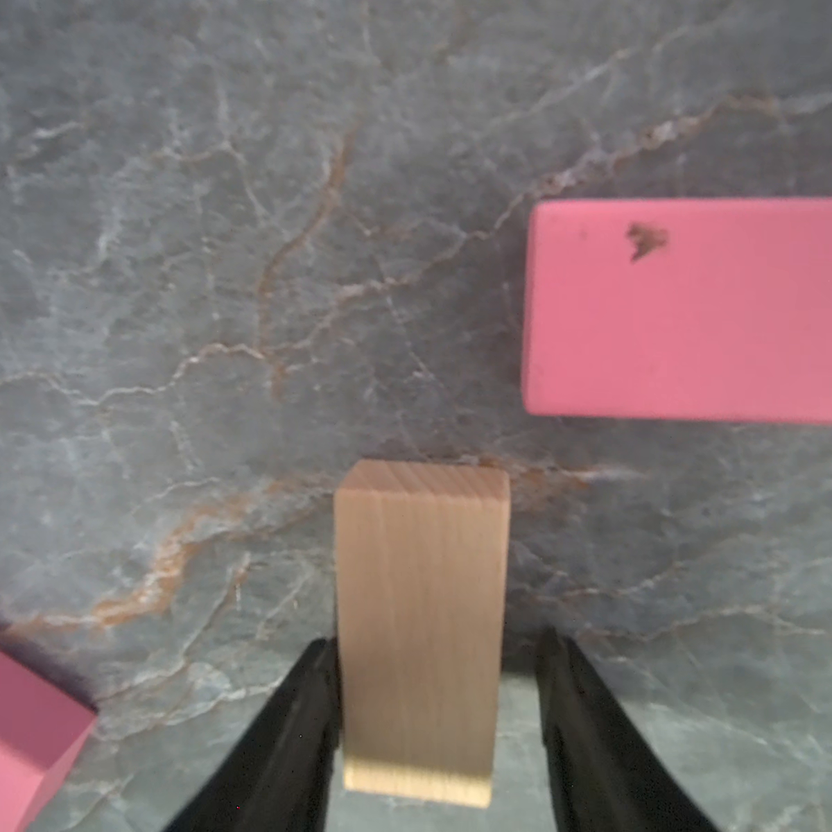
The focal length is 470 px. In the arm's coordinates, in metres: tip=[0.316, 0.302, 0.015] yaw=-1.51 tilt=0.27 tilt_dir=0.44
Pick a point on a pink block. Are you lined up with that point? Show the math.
Pink block: at (741, 310)
Where the gripper would land: (438, 673)
Gap right in the image: about 0.043 m
Gap up in the image: about 0.068 m
Image right, in the arm's axes = (cos(yaw), sin(yaw)) = (cos(-1.51), sin(-1.51)) = (0.061, -0.998)
Image up, in the arm's axes = (-sin(yaw), cos(yaw)) = (0.998, 0.061)
Move = gap right * image right + gap up * image up = 0.043 * (0.061, -0.998) + 0.068 * (0.998, 0.061) = (0.070, -0.039) m
New position = tip + move = (0.316, 0.302) + (0.070, -0.039) = (0.386, 0.263) m
Length of the move = sqrt(0.070^2 + (-0.039)^2) = 0.080 m
Lined up (within 0.02 m)? 0.080 >= 0.02, so no
